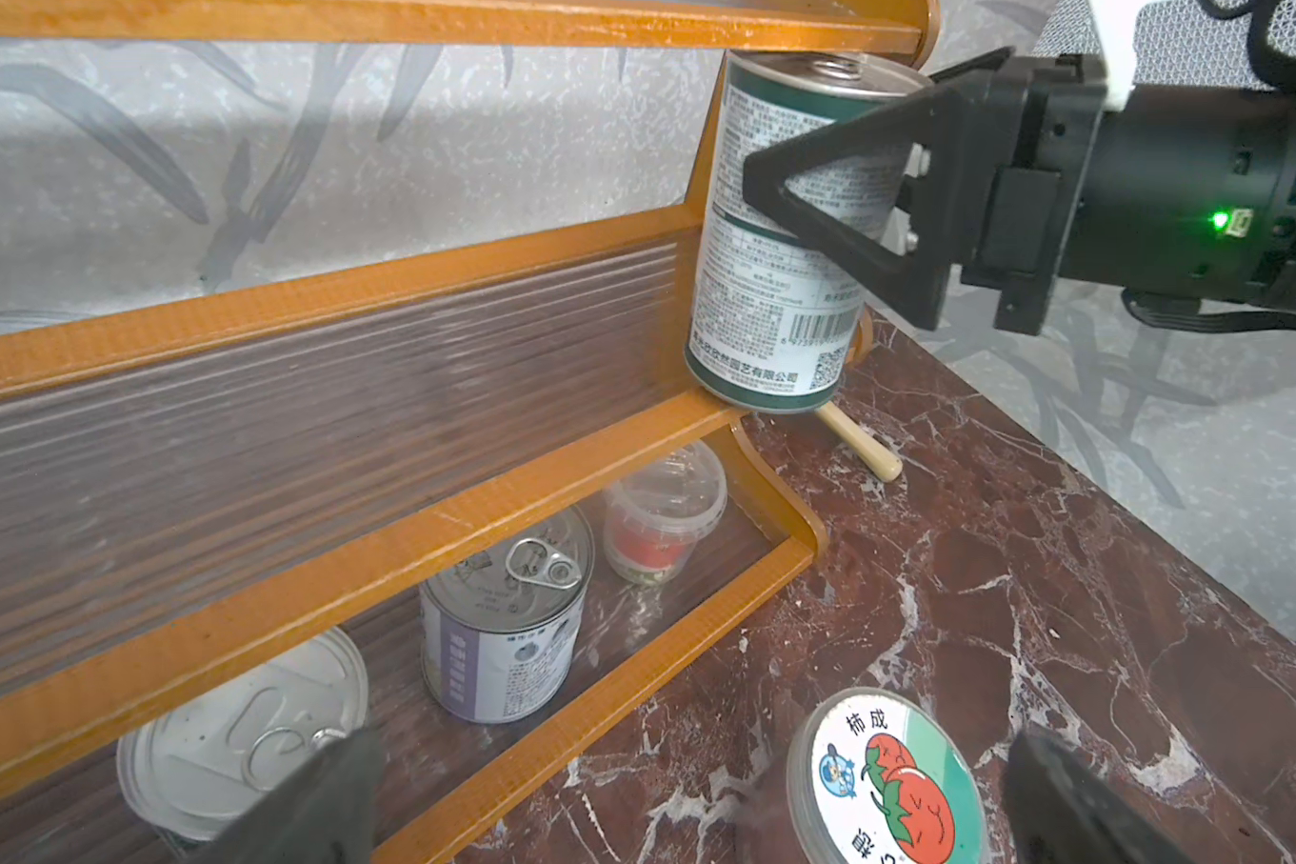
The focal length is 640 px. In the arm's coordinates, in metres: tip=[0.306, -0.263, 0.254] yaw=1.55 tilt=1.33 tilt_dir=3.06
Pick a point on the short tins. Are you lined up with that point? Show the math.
Short tins: pixel (239, 751)
Spot straight below the gripper: below the image
Error right in the image ≈ -0.117 m
Error up in the image ≈ 0.058 m
Image right, in the arm's axes = (cos(yaw), sin(yaw)) = (cos(1.55), sin(1.55)) = (0.021, 1.000)
Image up, in the arm's axes = (-sin(yaw), cos(yaw)) = (-1.000, 0.021)
Move = error right * image right + error up * image up = -0.117 * (0.021, 1.000) + 0.058 * (-1.000, 0.021) = (-0.060, -0.116) m
New position = tip + move = (0.306, -0.263) + (-0.060, -0.116) = (0.246, -0.379) m
Length of the move = sqrt((-0.060)^2 + (-0.116)^2) = 0.131 m
Lined up (within 0.02 m)? 0.131 >= 0.02, so no
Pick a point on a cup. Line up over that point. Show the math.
Cup: pixel (662, 521)
Spot straight below the gripper: below the image
Error right in the image ≈ 0.029 m
Error up in the image ≈ 0.177 m
Image right, in the arm's axes = (cos(yaw), sin(yaw)) = (cos(1.55), sin(1.55)) = (0.021, 1.000)
Image up, in the arm's axes = (-sin(yaw), cos(yaw)) = (-1.000, 0.021)
Move = error right * image right + error up * image up = 0.029 * (0.021, 1.000) + 0.177 * (-1.000, 0.021) = (-0.176, 0.033) m
New position = tip + move = (0.306, -0.263) + (-0.176, 0.033) = (0.130, -0.230) m
Length of the move = sqrt((-0.176)^2 + 0.033^2) = 0.179 m
Lined up to begin with (within 0.02 m)? 0.179 >= 0.02, so no
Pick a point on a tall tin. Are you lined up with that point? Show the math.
Tall tin: pixel (764, 313)
Spot straight below the gripper: below the image
Error right in the image ≈ 0.038 m
Error up in the image ≈ 0.171 m
Image right, in the arm's axes = (cos(yaw), sin(yaw)) = (cos(1.55), sin(1.55)) = (0.021, 1.000)
Image up, in the arm's axes = (-sin(yaw), cos(yaw)) = (-1.000, 0.021)
Move = error right * image right + error up * image up = 0.038 * (0.021, 1.000) + 0.171 * (-1.000, 0.021) = (-0.170, 0.042) m
New position = tip + move = (0.306, -0.263) + (-0.170, 0.042) = (0.136, -0.221) m
Length of the move = sqrt((-0.170)^2 + 0.042^2) = 0.175 m
Lined up (within 0.02 m)? 0.175 >= 0.02, so no
